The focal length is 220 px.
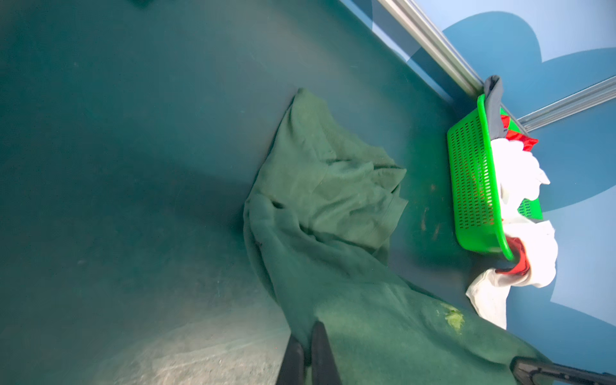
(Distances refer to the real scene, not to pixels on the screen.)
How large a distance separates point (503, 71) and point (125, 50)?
754mm

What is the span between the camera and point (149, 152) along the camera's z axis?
0.723ft

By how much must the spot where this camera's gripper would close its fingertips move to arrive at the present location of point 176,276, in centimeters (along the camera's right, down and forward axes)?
(-12.6, 1.7, 11.9)

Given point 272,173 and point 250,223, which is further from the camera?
point 272,173

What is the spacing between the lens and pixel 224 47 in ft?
0.935

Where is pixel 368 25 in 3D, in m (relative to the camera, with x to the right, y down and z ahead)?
(0.136, -0.358, 0.467)

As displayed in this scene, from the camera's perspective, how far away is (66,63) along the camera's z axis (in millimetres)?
201

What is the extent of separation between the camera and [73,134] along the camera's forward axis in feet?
0.636

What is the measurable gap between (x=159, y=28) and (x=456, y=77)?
2.061ft

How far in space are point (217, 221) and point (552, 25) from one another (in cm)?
72.6

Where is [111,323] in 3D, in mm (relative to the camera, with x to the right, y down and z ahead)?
(-166, 96, 183)

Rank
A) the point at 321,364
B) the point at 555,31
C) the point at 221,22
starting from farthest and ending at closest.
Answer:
the point at 555,31
the point at 221,22
the point at 321,364

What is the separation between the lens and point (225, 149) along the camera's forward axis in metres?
0.260

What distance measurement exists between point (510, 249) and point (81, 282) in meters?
0.633

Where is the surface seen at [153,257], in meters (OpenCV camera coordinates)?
(-0.145, 0.049, 0.206)

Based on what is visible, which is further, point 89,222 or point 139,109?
point 139,109

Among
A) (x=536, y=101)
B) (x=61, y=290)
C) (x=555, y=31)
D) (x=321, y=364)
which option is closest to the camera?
(x=321, y=364)

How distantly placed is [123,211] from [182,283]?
83mm

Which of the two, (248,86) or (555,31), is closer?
(248,86)

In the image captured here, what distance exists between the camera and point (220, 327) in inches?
8.80

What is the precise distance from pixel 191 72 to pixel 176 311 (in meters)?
0.247

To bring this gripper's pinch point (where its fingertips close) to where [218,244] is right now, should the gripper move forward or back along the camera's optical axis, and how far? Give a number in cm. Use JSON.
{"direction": "forward", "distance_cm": 14.3}

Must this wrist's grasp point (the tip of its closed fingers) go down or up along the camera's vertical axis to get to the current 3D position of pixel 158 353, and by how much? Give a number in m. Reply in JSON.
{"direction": "down", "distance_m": 0.077}

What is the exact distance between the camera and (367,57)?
1.461ft

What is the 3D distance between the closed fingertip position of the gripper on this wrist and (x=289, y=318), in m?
0.008

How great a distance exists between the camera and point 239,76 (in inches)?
11.33

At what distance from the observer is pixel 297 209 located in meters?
0.284
